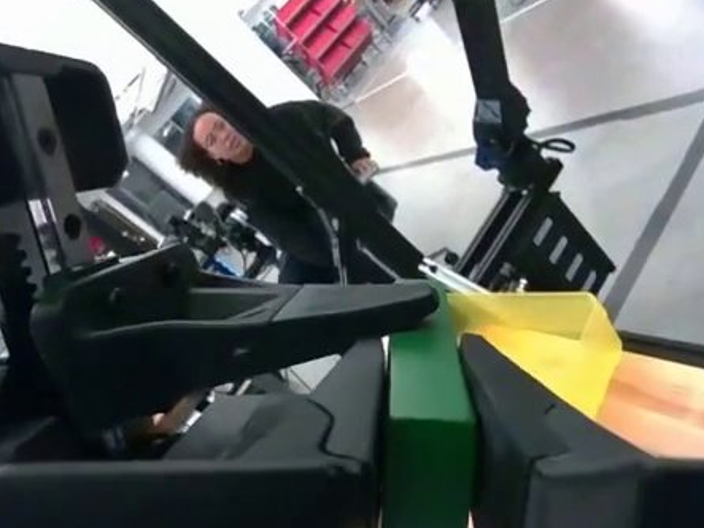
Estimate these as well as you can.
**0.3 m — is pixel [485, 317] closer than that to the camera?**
No.

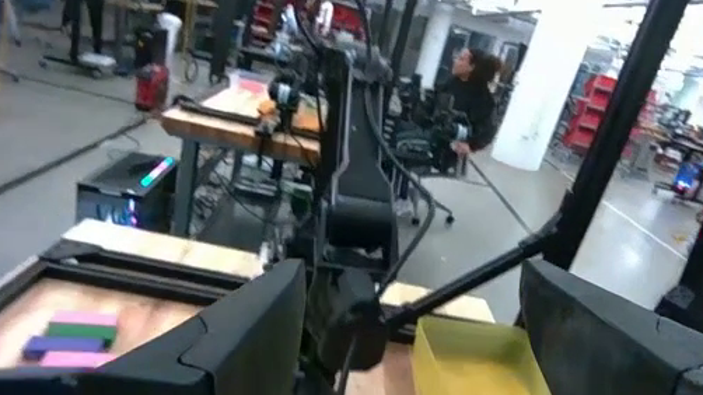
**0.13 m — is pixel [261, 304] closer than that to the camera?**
Yes.

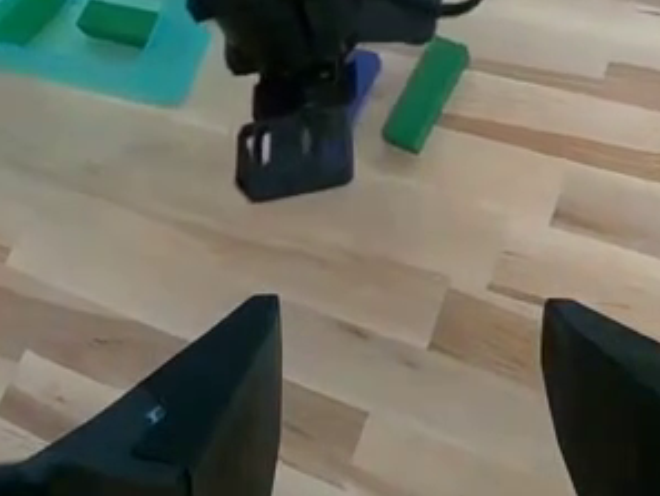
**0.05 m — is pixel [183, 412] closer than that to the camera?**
No.

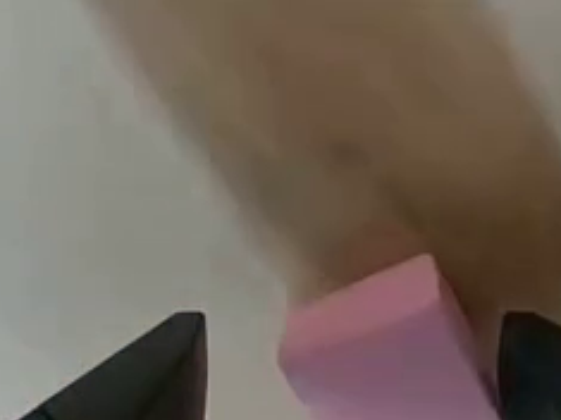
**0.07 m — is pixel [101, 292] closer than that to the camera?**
No.

